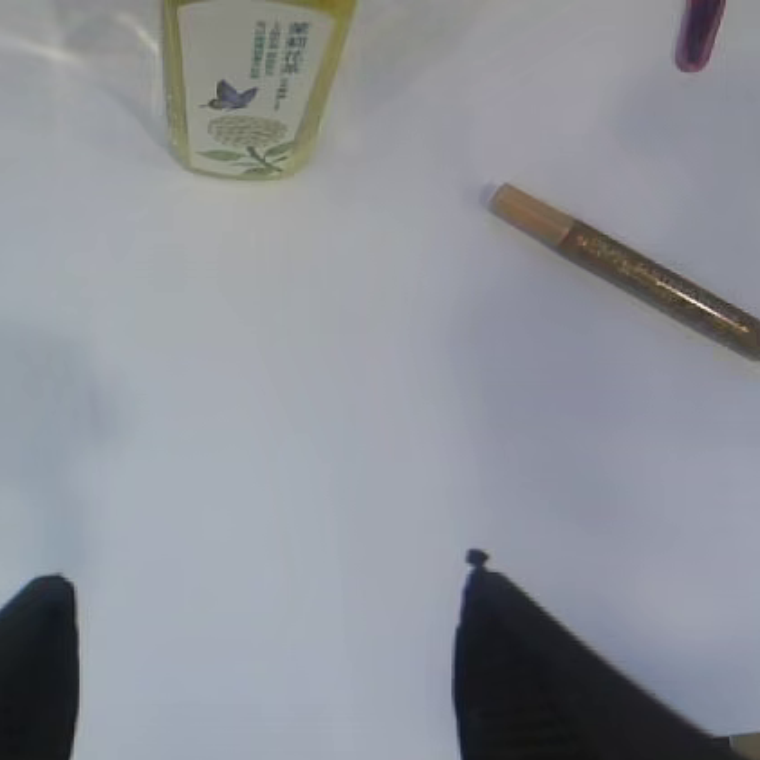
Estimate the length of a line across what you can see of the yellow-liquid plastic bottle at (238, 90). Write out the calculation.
True size ≈ 5.5 cm
Opposite edges: (168, 90), (329, 90)
Apparent size = 329 - 168 = 161 px
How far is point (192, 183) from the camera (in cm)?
36.6
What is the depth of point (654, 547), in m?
0.359
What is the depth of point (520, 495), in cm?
35.8
